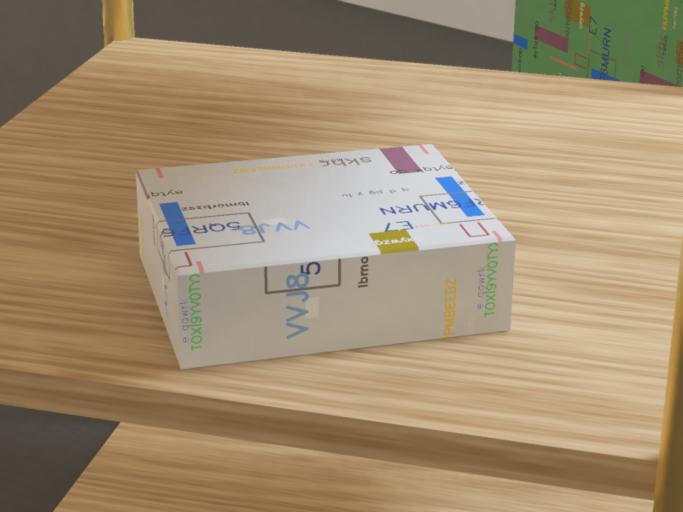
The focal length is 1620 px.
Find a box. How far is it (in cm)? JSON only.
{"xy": [320, 254], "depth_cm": 43.4}
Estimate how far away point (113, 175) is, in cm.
56.2
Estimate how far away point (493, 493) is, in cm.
71.3
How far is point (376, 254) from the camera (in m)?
0.436
